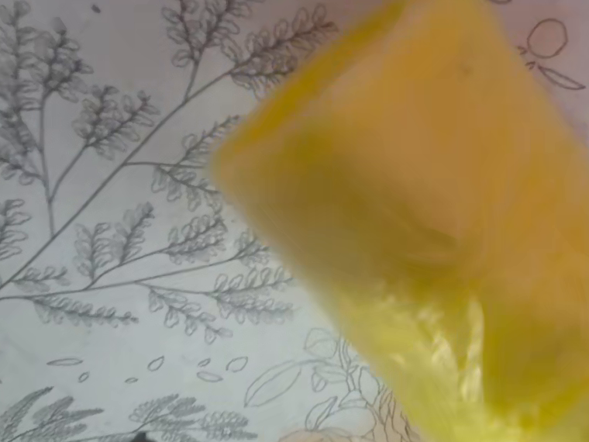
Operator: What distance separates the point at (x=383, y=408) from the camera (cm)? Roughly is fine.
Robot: 16 centimeters
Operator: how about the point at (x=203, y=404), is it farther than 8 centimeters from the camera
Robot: yes
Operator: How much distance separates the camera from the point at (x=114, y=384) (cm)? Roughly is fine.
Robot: 16 centimeters
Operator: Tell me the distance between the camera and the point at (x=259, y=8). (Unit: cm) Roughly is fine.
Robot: 12 centimeters
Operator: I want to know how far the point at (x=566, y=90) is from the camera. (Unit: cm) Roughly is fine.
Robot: 11 centimeters
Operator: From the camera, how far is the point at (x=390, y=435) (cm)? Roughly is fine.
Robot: 16 centimeters
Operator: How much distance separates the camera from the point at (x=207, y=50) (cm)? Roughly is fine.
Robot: 12 centimeters
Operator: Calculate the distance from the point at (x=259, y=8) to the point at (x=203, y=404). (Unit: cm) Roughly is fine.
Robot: 11 centimeters
